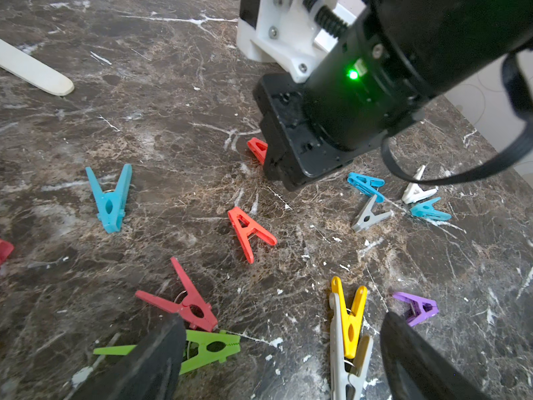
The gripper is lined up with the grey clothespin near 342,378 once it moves 4.3 centimeters to the right and 9.0 centimeters down.
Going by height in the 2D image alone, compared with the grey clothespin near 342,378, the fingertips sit higher.
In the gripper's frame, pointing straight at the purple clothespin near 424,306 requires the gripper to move down.
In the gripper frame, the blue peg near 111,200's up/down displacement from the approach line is 1.0 centimeters up.
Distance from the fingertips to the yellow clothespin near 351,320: 11.2 centimeters.
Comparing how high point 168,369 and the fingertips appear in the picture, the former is lower.
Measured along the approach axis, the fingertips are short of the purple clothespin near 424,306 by 9.2 centimeters.
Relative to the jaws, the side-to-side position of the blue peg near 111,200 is 12.8 centimeters to the left.
